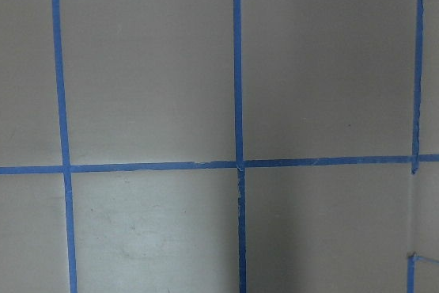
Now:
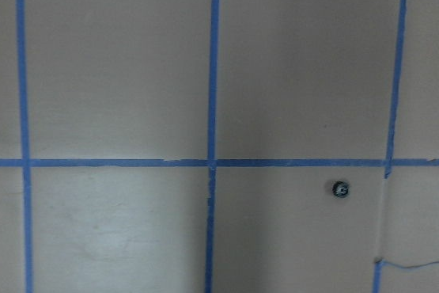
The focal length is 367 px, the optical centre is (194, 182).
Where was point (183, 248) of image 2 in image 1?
[215, 246]
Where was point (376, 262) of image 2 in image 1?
[409, 257]
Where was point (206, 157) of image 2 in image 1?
[234, 159]
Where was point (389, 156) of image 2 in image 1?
[415, 152]
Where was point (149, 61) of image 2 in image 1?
[179, 70]
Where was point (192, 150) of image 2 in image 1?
[222, 152]
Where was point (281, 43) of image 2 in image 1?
[304, 48]
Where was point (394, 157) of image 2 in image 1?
[420, 153]
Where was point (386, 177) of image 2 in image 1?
[413, 173]
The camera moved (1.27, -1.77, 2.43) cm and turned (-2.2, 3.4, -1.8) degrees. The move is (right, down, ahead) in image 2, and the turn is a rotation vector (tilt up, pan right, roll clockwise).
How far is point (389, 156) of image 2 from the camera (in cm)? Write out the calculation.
Match in image 1: (415, 152)
Lens distortion: small
Corrected for the turn = (415, 152) rotated by (2.2, -3.4, 1.8) degrees = (388, 145)
Disparity in y = 145 - 156 = -11 px
Pixels from centre = 145 - 182 = -37 px
Depth = (focal length × move down - pixels from centre × move ahead) / disparity = (367 × (-1.77) - (-37) × 2.43) / (-11) = (-649.59 - (-89.91)) / (-11) = -559.68 / (-11) = 50.9 cm
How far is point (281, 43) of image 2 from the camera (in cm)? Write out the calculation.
Match in image 1: (304, 48)
Lens distortion: small
Corrected for the turn = (304, 48) rotated by (2.2, -3.4, 1.8) degrees = (286, 37)
Disparity in y = 37 - 43 = -6 px, too small to triangulate
Depth by eye ≈ 47.5 cm
